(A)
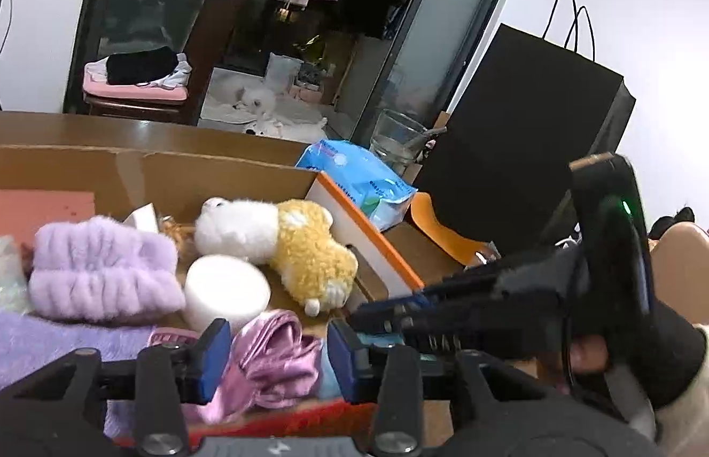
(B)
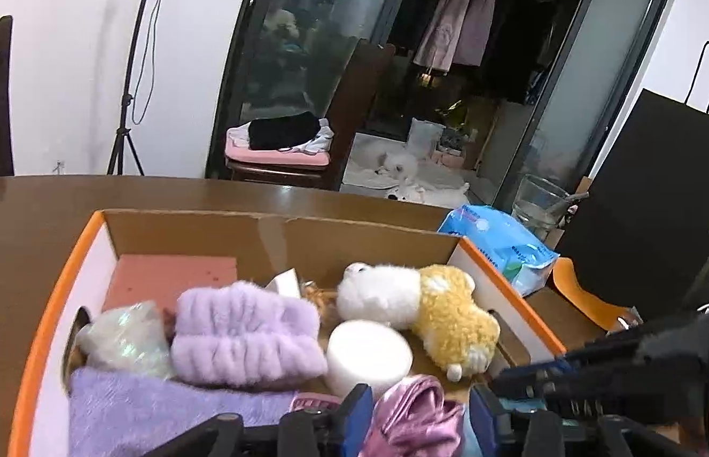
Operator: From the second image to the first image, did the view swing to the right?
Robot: Yes.
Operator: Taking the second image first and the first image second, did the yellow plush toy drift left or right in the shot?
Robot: Left.
